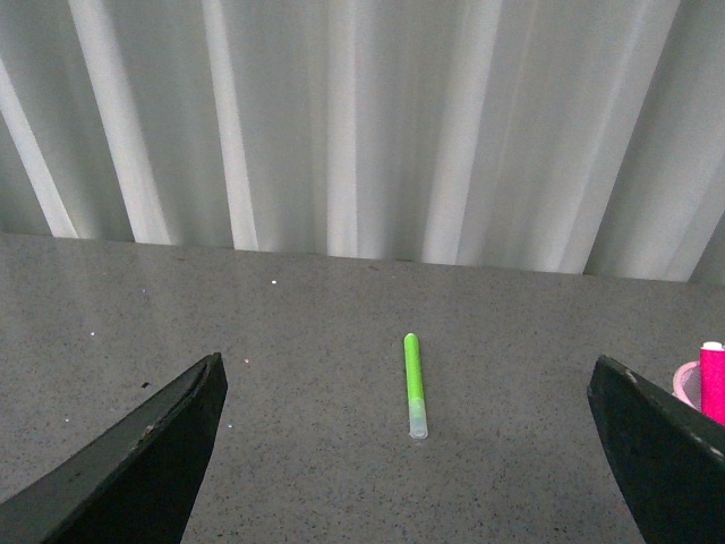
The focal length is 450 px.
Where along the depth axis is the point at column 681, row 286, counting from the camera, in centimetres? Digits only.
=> 67
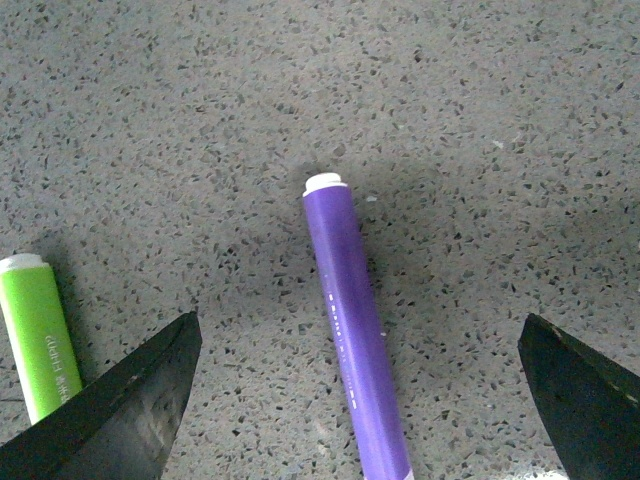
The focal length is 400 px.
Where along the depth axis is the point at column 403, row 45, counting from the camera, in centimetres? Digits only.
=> 14
